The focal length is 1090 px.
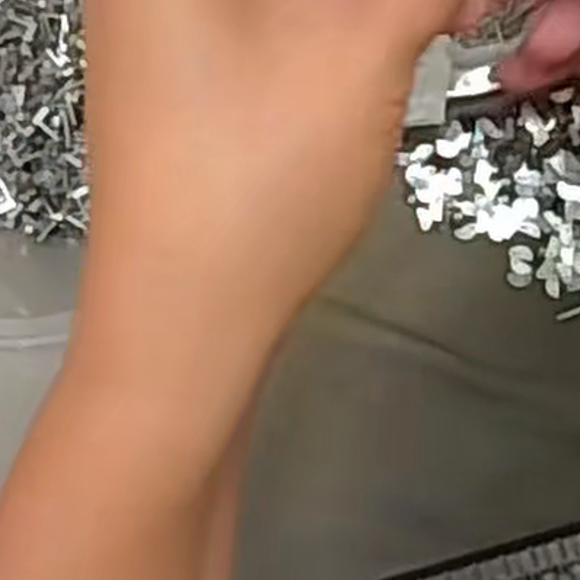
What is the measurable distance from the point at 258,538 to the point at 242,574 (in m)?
0.012

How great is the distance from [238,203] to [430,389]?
0.160 meters

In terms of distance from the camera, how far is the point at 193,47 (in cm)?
18.3

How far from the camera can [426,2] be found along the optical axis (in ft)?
0.632

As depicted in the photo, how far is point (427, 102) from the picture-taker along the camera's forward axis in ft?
0.944

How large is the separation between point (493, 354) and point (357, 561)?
73mm

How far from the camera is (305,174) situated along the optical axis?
0.598 ft

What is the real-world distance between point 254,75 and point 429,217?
14.7cm

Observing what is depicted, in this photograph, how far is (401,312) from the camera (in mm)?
324

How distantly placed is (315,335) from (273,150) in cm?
15.1

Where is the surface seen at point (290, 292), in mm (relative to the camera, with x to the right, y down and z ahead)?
(0, 0, 190)

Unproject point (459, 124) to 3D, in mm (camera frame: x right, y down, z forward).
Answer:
(48, -48, 314)

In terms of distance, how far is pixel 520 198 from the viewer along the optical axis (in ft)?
1.035

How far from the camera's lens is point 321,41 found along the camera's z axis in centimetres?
18.5

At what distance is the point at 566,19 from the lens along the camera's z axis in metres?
0.228

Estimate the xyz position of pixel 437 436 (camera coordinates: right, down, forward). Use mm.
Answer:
(42, 42, 326)

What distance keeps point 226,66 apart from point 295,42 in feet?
0.042

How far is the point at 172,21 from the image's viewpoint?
183 millimetres
